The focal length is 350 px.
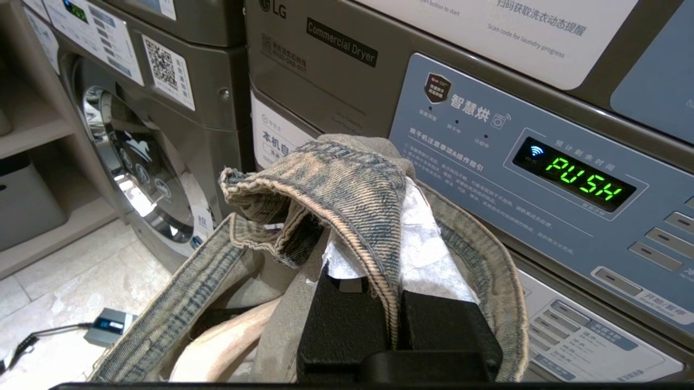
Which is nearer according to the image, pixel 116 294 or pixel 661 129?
pixel 661 129

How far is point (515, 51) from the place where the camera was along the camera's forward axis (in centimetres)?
20.9

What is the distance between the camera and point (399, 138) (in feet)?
0.978

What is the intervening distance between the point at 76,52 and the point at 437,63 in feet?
2.451

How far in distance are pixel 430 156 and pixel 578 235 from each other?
12.0 centimetres

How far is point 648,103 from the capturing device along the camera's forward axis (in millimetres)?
184

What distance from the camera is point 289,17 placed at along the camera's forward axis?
30.6 centimetres

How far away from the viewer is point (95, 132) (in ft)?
2.902

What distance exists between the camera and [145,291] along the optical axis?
3.959ft

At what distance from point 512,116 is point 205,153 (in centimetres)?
50.1

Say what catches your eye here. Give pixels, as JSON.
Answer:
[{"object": "denim garment", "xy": [347, 184]}]

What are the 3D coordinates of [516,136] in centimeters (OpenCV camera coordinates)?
(11.3, -4.0, 23.5)

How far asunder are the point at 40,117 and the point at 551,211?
1406mm

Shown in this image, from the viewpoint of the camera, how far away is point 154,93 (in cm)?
57.2

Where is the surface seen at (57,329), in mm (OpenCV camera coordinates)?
(-906, 413, 1085)

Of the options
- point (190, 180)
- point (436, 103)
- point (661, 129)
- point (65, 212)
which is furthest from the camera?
point (65, 212)

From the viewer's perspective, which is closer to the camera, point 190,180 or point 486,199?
point 486,199

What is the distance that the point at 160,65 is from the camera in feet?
1.685
